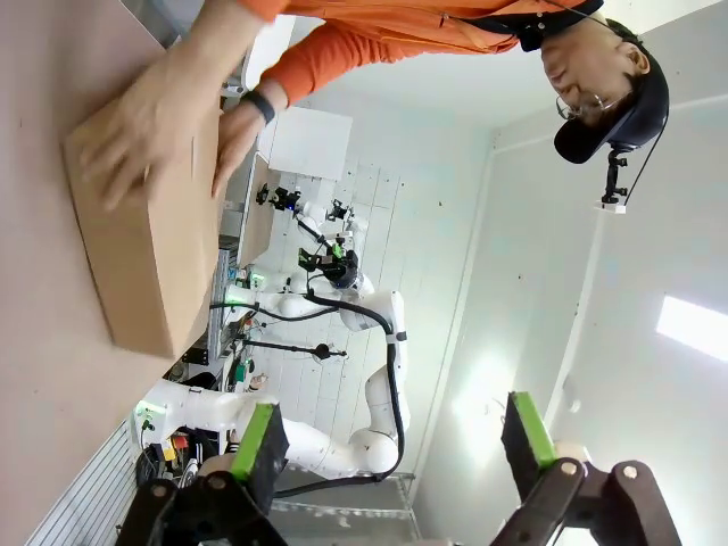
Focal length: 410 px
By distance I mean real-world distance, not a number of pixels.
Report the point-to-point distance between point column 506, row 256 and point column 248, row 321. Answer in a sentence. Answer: It comes to 1.83 m.
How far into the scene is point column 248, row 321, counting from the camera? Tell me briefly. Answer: About 2.48 m from the camera.
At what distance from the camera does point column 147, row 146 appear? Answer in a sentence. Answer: The camera is 0.33 m from point column 147, row 146.
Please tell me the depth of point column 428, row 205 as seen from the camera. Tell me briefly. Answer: About 3.41 m.
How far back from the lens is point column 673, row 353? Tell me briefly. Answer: 1.26 m from the camera.
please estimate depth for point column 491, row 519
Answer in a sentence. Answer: The depth is 2.36 m.
